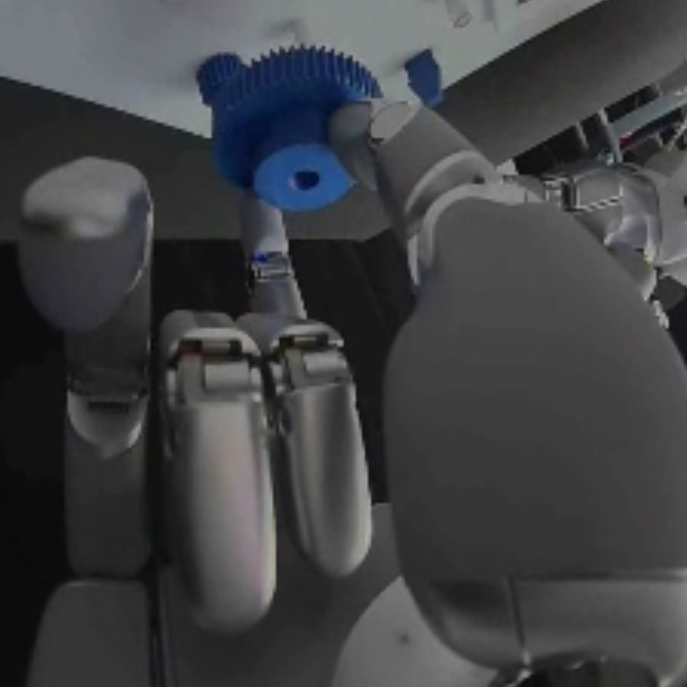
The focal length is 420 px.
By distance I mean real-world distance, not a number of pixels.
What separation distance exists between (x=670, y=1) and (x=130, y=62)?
1.393 feet

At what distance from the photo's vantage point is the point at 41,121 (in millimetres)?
139

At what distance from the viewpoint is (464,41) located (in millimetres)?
221

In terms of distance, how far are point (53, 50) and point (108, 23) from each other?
2.2cm

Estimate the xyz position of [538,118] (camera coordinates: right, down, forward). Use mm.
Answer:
(249, -227, 455)

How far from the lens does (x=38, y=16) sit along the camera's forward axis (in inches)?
3.68

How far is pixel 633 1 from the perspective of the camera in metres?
0.23

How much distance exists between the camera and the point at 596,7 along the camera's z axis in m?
0.23

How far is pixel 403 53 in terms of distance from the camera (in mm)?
211

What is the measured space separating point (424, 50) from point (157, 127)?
156 millimetres

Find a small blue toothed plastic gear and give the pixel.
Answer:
[289, 124]

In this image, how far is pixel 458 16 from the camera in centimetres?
16.8

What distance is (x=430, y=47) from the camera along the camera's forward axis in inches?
8.43

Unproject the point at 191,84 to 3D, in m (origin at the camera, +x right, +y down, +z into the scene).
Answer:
(-0.070, -0.091, 0.163)
